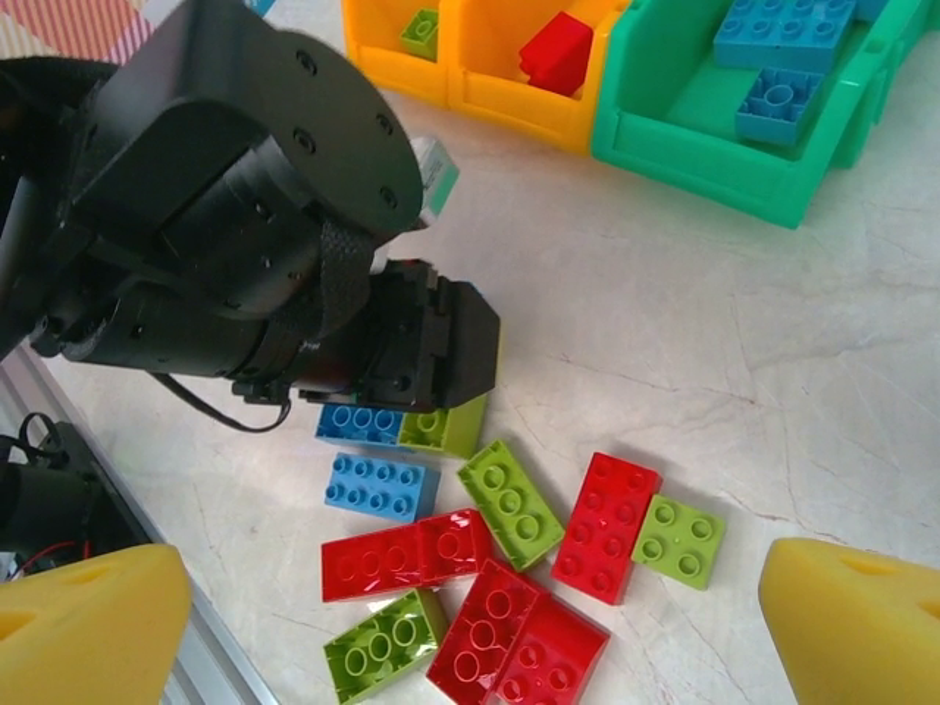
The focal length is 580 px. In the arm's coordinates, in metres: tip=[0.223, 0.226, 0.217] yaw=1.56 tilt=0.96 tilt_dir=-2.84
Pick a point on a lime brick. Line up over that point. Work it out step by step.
Lime brick: at (450, 428)
Going straight down, the gripper lands at: (653, 603)
Error right in the picture ≈ -0.088 m
Error up in the picture ≈ 0.087 m
Picture right, in the arm's axes = (cos(yaw), sin(yaw)) = (cos(1.56), sin(1.56)) = (0.011, 1.000)
Picture up, in the arm's axes = (-sin(yaw), cos(yaw)) = (-1.000, 0.011)
Move = error right × picture right + error up × picture up = -0.088 × (0.011, 1.000) + 0.087 × (-1.000, 0.011) = (-0.088, -0.087) m
Goal = tip + move = (0.223, 0.226) + (-0.088, -0.087) = (0.135, 0.139) m
Distance to move = √((-0.088)² + (-0.087)²) = 0.124 m
Lined up before the move (within 0.02 m)? 0.124 ≥ 0.02, so no
